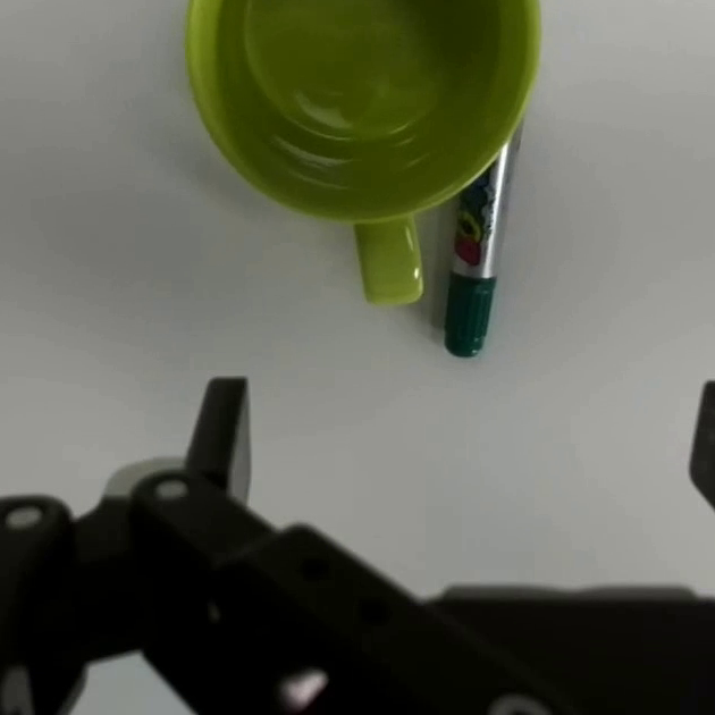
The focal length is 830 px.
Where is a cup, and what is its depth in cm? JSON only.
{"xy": [351, 56], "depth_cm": 28.2}
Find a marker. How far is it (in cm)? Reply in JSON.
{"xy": [481, 240], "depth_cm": 29.4}
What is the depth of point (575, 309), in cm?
32.3
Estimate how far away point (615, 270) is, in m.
0.318
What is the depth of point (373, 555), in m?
0.365
